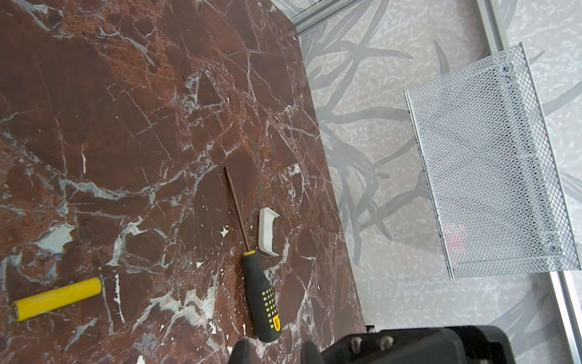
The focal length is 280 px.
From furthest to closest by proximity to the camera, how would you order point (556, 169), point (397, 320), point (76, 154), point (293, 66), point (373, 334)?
1. point (397, 320)
2. point (293, 66)
3. point (556, 169)
4. point (76, 154)
5. point (373, 334)

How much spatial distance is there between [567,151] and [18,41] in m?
0.777

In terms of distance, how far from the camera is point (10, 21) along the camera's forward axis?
0.179m

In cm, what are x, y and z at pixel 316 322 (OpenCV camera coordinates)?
(4.0, 21.1, 45.1)

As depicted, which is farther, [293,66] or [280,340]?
[293,66]

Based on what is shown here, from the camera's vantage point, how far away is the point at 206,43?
364 millimetres

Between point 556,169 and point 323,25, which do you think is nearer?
point 556,169

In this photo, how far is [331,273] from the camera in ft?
1.809

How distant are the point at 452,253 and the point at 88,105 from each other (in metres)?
0.588

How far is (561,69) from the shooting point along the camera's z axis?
21.63 inches

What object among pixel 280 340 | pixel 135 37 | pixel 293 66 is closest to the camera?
pixel 135 37

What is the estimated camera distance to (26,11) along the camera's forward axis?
18.9 cm

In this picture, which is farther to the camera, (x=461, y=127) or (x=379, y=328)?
(x=379, y=328)

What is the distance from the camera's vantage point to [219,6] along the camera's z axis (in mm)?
413

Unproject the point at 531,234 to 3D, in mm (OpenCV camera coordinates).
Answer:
(419, 88, 515)

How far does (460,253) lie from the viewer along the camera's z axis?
53.9 centimetres

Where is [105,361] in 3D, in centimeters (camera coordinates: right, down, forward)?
(-12.3, 11.1, 17.8)

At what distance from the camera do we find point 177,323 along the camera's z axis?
0.755 ft

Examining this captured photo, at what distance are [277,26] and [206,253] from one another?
482 millimetres

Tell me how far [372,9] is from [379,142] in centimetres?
28.1

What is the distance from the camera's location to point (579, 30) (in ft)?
1.762

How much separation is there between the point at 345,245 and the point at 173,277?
48.0 cm

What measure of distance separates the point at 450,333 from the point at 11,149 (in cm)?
24.5
